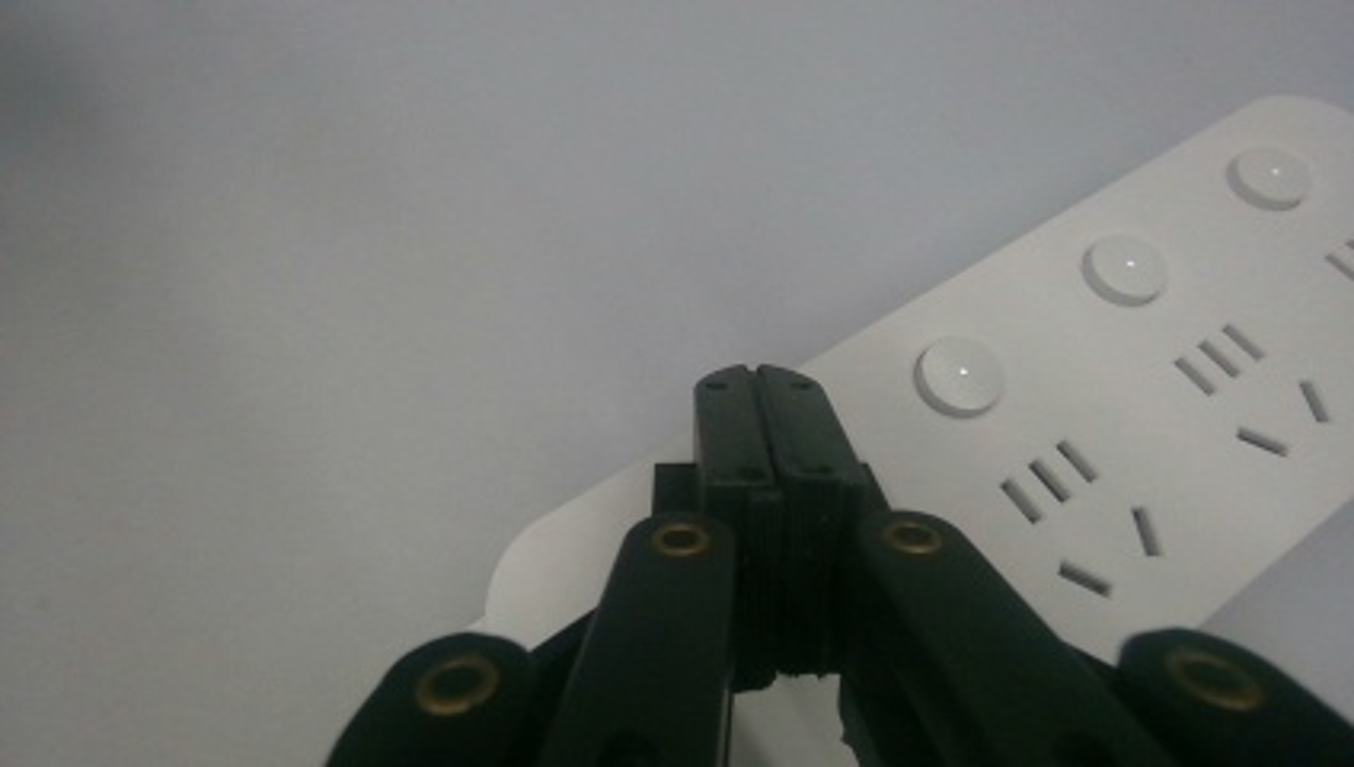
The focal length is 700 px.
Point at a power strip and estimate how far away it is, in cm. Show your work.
Position in the image: (1093, 404)
Opposite edges: (1061, 214), (1266, 564)
Apparent size = sqrt((1266 - 1061)^2 + (564 - 214)^2) = 406 px
Physical size: about 7.1 cm
Depth = focal length * physical size / apparent size = 700 * 7.1 / 406 = 12.2 cm
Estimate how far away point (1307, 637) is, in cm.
13.5
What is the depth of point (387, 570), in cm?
13.8
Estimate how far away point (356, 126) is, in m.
0.19
